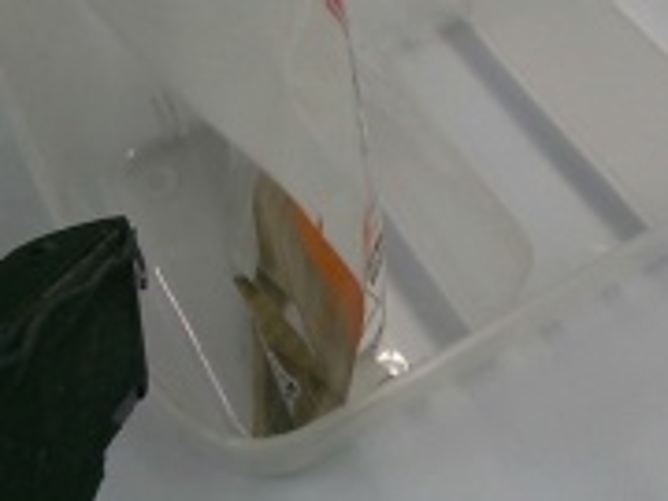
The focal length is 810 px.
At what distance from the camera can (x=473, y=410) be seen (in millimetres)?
238

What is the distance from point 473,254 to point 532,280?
21 millimetres

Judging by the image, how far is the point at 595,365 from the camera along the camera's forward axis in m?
0.243

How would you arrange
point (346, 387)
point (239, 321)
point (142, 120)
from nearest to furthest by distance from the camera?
point (346, 387), point (239, 321), point (142, 120)

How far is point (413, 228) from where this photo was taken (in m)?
0.269

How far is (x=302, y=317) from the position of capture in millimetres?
189

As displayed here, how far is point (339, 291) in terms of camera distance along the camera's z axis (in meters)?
0.153

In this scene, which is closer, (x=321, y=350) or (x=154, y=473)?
(x=321, y=350)

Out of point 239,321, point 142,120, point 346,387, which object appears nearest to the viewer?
point 346,387

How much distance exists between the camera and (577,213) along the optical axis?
0.272 m

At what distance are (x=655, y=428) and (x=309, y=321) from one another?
4.64 inches

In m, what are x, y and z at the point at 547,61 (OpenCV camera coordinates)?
(0.077, -0.069, 0.282)

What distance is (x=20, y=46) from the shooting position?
223 millimetres

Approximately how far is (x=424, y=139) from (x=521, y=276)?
0.206 ft

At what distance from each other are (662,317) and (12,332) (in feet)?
0.733

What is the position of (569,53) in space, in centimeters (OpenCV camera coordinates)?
(8.2, -6.8, 26.9)

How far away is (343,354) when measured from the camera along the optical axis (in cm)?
17.2

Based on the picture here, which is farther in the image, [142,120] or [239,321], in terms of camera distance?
[142,120]

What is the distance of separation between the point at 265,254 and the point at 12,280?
4.51 inches

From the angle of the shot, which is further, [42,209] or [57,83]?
[42,209]

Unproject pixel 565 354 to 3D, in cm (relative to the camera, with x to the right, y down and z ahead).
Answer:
(7.2, 3.2, 24.5)

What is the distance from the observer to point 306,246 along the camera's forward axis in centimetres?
15.9

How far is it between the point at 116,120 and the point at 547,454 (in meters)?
0.173
